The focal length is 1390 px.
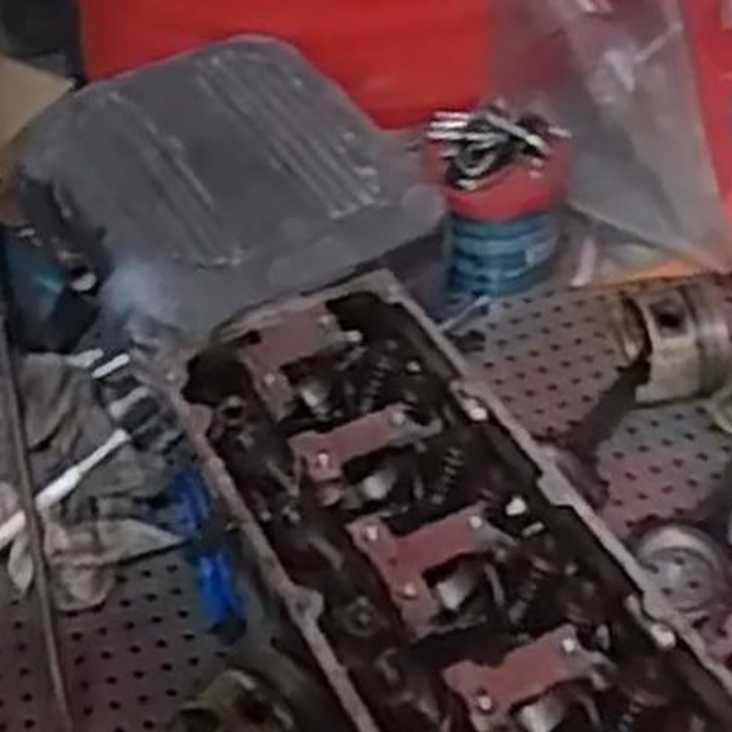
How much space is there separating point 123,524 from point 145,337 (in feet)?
0.378

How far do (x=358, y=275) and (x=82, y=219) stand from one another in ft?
0.653

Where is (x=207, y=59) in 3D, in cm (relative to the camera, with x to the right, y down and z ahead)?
(-11.5, -22.3, 99.5)

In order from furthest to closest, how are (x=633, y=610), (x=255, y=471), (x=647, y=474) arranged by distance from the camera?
1. (x=647, y=474)
2. (x=255, y=471)
3. (x=633, y=610)

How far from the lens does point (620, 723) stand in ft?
2.267

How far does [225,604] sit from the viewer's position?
0.838 m

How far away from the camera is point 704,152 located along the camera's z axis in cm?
96.6

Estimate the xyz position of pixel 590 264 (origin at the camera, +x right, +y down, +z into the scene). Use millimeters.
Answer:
(156, -72, 997)

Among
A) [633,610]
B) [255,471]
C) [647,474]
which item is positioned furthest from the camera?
[647,474]

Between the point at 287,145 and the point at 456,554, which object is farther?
the point at 287,145

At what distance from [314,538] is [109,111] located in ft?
1.278

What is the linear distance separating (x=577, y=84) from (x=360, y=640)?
0.509 metres

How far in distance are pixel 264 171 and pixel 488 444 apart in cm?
24.7

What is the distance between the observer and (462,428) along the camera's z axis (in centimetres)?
78.8

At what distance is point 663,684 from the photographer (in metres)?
0.681

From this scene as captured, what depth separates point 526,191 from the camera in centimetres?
93.0

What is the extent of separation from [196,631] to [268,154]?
308 millimetres

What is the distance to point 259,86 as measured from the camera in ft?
3.211

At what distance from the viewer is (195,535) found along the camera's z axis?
0.847 m

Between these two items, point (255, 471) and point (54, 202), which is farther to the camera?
point (54, 202)

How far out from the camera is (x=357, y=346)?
0.853 metres

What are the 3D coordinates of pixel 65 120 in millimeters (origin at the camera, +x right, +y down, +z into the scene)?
(-223, -181, 1005)

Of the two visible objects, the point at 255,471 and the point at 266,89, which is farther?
the point at 266,89
